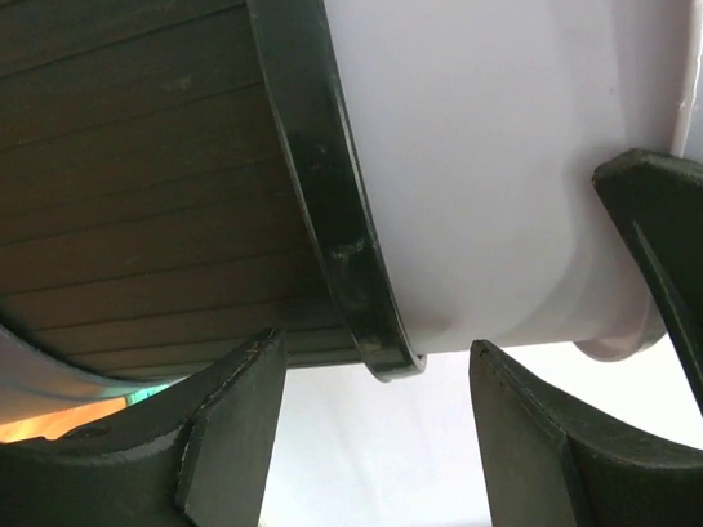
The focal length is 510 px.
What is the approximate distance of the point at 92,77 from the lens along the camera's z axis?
0.124 metres

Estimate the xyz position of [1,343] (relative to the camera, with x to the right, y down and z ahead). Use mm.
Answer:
(-114, 26, 167)

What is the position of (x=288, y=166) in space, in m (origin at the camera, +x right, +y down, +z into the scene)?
(-0.015, -0.023, 0.124)

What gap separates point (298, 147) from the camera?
11.1 centimetres

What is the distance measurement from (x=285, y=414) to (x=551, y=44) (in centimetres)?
62.4

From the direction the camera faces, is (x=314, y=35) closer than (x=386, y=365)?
Yes

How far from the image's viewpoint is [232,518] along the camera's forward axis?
98 millimetres

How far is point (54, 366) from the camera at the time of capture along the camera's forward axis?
6.87 inches

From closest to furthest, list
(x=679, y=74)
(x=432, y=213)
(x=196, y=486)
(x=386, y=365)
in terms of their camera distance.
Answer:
(x=196, y=486) → (x=679, y=74) → (x=432, y=213) → (x=386, y=365)

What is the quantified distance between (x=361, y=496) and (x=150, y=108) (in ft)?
2.264

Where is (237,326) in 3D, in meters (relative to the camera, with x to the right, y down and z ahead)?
(-0.035, 0.020, 0.158)

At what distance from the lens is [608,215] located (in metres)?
0.119

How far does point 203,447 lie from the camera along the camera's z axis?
8.1 cm

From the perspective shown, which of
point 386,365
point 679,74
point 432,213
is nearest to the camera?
point 679,74

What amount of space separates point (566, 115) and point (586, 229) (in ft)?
0.098

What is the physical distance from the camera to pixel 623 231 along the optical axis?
0.115 m

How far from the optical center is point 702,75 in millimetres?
99

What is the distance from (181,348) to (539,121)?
0.127 metres

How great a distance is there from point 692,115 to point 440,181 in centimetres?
5.4

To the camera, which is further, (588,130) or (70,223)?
(70,223)

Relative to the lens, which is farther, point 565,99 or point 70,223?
point 70,223

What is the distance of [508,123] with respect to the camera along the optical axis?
111 millimetres

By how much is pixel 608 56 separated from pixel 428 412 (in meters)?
0.579
